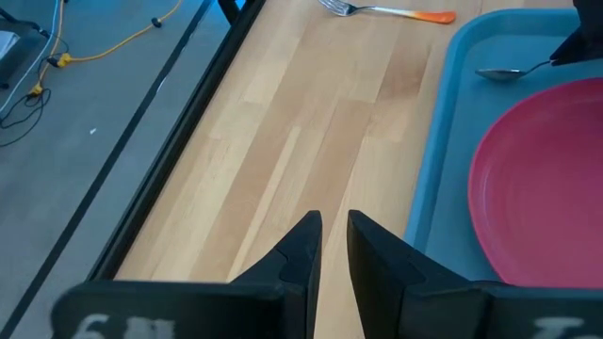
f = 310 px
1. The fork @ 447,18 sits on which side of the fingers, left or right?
Right, as far as I can tell.
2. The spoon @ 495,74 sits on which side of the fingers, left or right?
Right, as far as I can tell.
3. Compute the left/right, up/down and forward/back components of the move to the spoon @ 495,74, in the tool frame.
It's 8.3in to the right, 1.7in up and 10.8in forward in the gripper's frame.
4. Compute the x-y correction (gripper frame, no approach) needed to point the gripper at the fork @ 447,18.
In the end effector's frame, pointing the fingers straight at the fork @ 447,18 calls for a shift of 7.2in to the right and 4.4in up.
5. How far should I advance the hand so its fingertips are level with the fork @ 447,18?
Around 14.3in to go.
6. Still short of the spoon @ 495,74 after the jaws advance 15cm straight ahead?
Yes.
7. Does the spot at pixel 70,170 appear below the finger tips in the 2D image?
No.
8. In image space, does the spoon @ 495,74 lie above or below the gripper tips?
In the photo, the spoon @ 495,74 is above the gripper tips.
